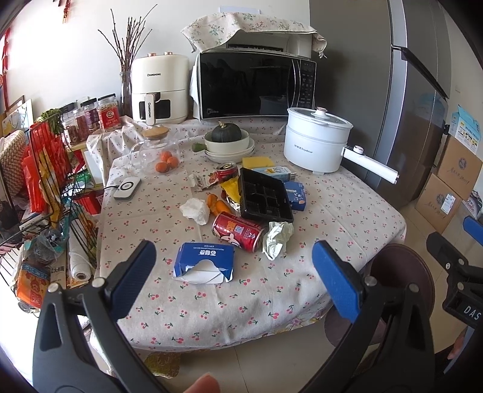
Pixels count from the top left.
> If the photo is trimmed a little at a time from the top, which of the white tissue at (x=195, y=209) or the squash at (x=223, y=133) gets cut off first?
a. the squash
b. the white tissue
a
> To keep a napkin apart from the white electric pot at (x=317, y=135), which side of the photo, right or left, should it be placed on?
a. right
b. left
b
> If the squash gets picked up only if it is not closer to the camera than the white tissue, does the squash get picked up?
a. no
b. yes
b
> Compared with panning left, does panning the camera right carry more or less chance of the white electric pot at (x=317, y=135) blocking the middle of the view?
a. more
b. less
a
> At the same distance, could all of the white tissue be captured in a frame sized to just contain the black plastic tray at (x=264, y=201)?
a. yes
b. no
a
